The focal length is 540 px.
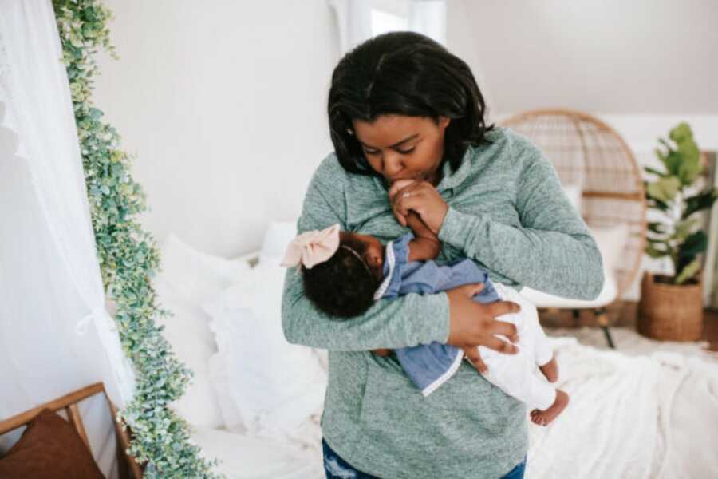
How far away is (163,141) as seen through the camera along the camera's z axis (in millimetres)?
1813

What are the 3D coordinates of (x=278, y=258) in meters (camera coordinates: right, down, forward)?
(-0.30, 0.07, 2.03)

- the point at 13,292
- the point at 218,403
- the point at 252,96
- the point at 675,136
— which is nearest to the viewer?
the point at 13,292

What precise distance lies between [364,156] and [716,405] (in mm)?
1454

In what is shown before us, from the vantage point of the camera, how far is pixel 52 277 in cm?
110

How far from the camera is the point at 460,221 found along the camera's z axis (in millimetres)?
816

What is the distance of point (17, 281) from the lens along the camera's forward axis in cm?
112

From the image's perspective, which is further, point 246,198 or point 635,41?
point 635,41

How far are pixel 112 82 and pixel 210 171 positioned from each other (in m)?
0.47

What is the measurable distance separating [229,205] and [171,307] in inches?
21.1

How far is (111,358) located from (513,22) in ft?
10.9

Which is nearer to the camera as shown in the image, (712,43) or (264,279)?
(264,279)

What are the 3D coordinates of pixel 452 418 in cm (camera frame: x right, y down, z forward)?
(15, 28, 84)

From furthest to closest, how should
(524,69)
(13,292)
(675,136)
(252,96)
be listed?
(524,69), (675,136), (252,96), (13,292)

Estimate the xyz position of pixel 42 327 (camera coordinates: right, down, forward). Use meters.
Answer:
(-0.70, 0.19, 1.19)

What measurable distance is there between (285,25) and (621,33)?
7.17 feet

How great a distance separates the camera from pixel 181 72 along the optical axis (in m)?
1.87

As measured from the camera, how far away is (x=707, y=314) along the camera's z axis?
11.7 ft

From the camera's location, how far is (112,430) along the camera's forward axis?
1.53 m

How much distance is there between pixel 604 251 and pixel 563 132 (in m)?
1.08

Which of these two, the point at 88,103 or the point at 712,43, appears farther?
the point at 712,43

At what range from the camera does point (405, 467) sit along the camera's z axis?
2.84 feet

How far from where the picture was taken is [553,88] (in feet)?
12.5
